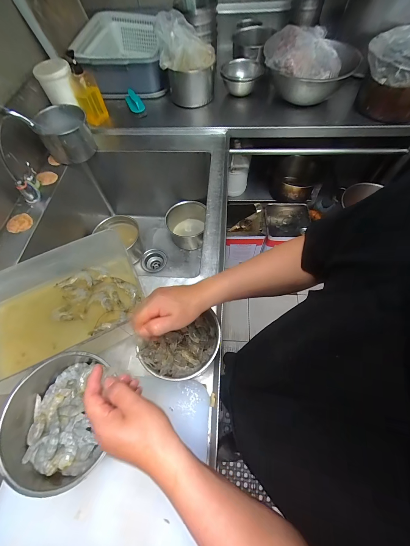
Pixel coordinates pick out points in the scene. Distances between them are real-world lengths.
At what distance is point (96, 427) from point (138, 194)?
1.03 m

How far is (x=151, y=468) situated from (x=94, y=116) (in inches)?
43.13

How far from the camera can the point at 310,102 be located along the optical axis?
87.6 cm

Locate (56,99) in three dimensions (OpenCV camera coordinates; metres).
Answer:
(-0.536, -0.630, 0.841)

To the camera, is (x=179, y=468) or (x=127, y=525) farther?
(x=127, y=525)

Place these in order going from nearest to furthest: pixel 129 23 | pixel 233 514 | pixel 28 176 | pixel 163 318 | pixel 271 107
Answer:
pixel 233 514, pixel 163 318, pixel 28 176, pixel 271 107, pixel 129 23

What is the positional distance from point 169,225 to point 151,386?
0.76 meters

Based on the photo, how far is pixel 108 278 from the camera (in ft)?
1.95

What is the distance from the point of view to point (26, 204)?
748mm

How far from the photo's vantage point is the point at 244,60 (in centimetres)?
92.9

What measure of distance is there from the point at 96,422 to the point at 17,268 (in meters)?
0.45

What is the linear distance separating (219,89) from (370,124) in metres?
0.65

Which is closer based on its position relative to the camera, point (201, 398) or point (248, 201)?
point (201, 398)

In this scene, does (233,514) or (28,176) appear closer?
(233,514)

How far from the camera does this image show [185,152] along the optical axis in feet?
2.75

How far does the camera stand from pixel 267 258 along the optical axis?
395 mm

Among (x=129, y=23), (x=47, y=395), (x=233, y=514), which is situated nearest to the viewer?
(x=233, y=514)

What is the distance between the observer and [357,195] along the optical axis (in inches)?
38.05

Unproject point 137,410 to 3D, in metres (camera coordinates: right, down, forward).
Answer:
(-0.074, 0.152, 0.258)

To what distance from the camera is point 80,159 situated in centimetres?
83.6

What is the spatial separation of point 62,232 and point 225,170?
69.9 cm

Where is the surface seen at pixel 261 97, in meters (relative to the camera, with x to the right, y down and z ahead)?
(0.226, -0.700, 0.929)

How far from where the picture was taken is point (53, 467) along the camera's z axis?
33.4cm
